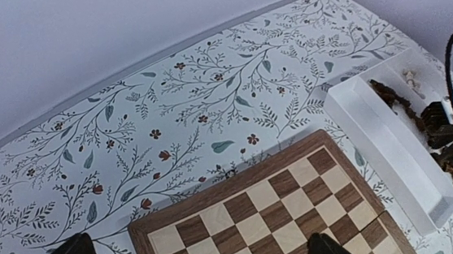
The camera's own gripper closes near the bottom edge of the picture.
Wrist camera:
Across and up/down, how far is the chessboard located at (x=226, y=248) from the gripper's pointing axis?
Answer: Move 2.9 cm to the right and 16.7 cm down.
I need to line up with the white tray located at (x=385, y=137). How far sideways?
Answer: About 28.8 cm to the right.
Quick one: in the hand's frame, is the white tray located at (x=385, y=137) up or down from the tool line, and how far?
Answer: In the tool frame, the vertical correction needed to align with the white tray located at (x=385, y=137) is 10.7 cm down.
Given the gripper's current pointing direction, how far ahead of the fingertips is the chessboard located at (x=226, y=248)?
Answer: Estimated 12.3 cm.
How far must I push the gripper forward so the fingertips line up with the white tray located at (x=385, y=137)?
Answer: 25.1 cm more.
